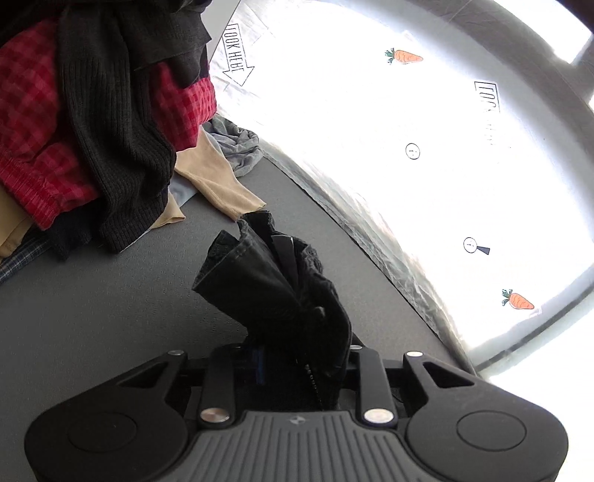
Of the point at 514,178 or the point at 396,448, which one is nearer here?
the point at 396,448

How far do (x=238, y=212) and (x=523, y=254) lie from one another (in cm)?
44.8

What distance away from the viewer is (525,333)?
0.37 m

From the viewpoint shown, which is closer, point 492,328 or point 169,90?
point 169,90

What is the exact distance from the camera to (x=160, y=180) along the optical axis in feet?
0.77

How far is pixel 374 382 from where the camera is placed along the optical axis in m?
0.08

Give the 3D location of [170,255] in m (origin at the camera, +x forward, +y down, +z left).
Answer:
(0.262, -0.016, 0.127)

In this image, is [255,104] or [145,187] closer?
[145,187]

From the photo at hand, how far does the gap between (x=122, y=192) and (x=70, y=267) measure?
8.3 cm

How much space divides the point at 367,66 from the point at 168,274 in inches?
18.16

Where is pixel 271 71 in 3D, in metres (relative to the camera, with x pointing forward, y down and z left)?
(0.450, -0.396, 0.050)

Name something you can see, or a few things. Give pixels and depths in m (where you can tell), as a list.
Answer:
- white sheet wall (408, 148): 0.416 m
- trousers (275, 282)

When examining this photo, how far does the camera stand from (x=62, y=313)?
0.532 ft

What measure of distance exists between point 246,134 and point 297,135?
10.2cm

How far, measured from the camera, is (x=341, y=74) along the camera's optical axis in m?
0.42

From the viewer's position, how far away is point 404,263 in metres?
0.49

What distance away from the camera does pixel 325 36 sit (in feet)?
1.28

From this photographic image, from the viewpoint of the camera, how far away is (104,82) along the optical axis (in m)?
0.14
